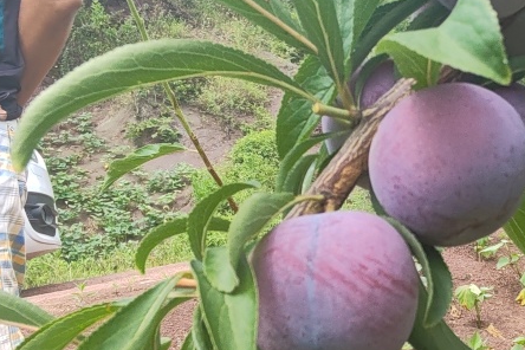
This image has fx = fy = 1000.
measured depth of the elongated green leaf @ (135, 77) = 31.0 centimeters
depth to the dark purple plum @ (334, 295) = 29.0 centimeters
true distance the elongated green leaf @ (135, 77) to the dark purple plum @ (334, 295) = 9.3 centimeters
